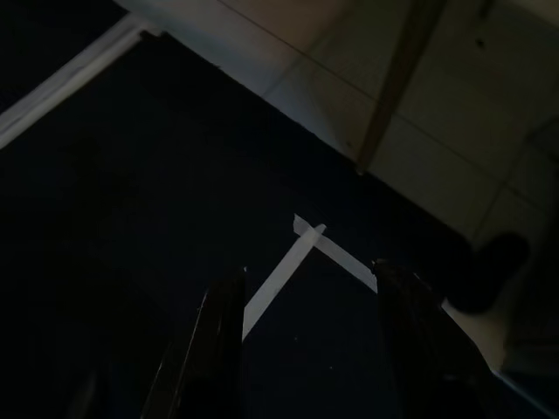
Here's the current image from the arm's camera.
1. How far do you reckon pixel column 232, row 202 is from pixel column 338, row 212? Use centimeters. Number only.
16.9
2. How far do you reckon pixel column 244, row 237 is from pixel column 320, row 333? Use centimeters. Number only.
17.7
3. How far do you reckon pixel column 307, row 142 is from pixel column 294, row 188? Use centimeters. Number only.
9.6
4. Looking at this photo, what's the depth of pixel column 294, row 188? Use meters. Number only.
0.577
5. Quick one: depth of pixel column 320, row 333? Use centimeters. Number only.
49.8
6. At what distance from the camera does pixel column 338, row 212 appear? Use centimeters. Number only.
56.5
